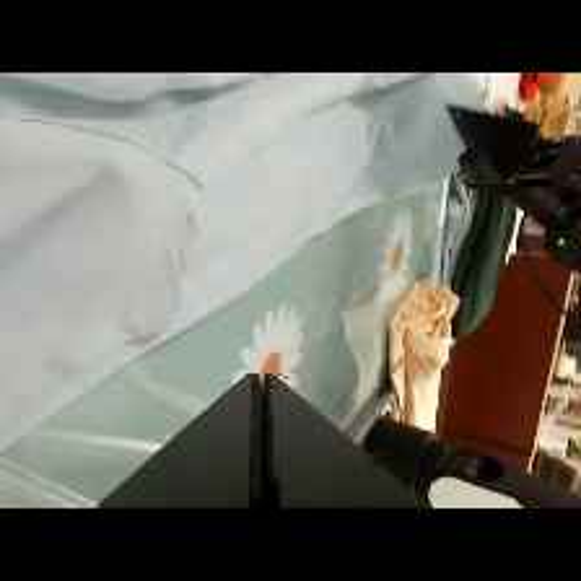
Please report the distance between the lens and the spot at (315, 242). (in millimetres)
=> 539 mm
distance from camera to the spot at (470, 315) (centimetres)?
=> 106.4 cm
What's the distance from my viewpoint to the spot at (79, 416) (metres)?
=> 0.321 m
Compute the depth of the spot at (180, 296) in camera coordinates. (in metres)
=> 0.378 m
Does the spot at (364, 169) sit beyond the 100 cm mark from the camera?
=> no
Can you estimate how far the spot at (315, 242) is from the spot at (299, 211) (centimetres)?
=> 4.9 cm
